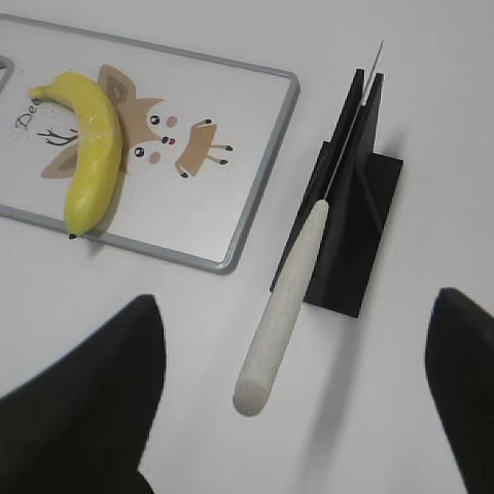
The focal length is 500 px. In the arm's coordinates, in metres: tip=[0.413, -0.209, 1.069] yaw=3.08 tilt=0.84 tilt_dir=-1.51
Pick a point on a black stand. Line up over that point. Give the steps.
Black stand: pixel (352, 227)
Where the gripper would land: (344, 409)
Error right in the picture ~ 0.014 m
Error up in the picture ~ 0.145 m
Picture right, in the arm's axes = (cos(yaw), sin(yaw)) = (cos(3.08), sin(3.08)) = (-0.998, 0.062)
Picture up, in the arm's axes = (-sin(yaw), cos(yaw)) = (-0.062, -0.998)
Move = error right * picture right + error up * picture up = 0.014 * (-0.998, 0.062) + 0.145 * (-0.062, -0.998) = (-0.023, -0.144) m
New position = tip + move = (0.413, -0.209) + (-0.023, -0.144) = (0.390, -0.353) m
Distance to move = sqrt((-0.023)**2 + (-0.144)**2) = 0.146 m
Already lined up (within 0.02 m)? 0.146 >= 0.02, so no
